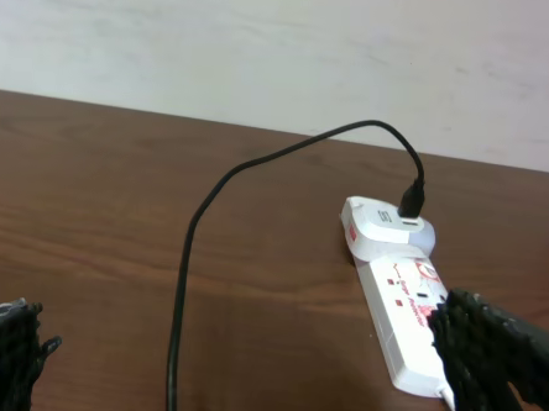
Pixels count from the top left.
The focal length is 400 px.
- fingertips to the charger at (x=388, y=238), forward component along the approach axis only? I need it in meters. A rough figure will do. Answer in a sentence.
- Along the tool axis, the charger at (x=388, y=238) sits beyond the tool tip by 0.21 m.
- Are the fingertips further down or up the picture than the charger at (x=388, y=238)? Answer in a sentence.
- The fingertips are further down in the picture.
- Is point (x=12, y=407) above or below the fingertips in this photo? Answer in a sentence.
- Point (x=12, y=407) appears below the fingertips in the photo.
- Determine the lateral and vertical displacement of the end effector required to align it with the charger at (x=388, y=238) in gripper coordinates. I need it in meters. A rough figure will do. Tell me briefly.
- You'd move 0.13 m to the right and 0.10 m down.
